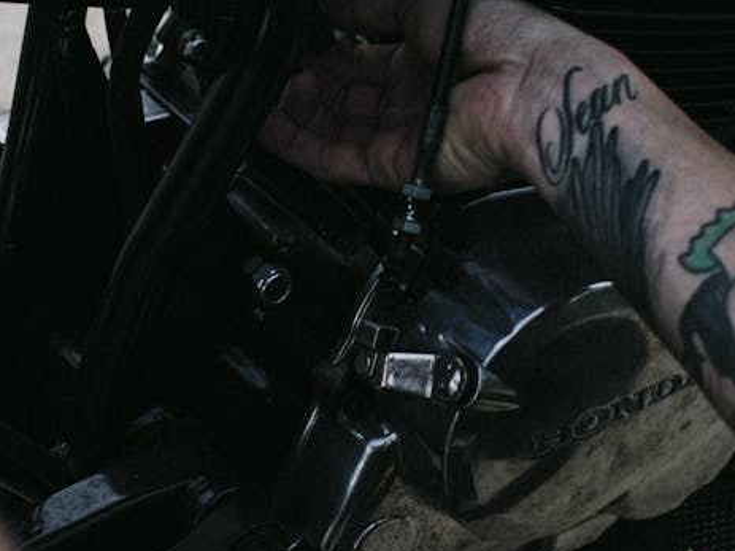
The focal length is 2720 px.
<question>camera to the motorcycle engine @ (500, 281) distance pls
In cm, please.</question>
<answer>Approx. 116.3 cm.</answer>
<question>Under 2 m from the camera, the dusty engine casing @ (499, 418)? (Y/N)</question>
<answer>Y.</answer>
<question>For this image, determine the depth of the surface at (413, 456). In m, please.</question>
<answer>Approx. 1.168 m.</answer>
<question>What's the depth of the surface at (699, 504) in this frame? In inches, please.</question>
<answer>Approx. 52.6 in.</answer>
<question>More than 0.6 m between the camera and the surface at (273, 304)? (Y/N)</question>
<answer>Y.</answer>
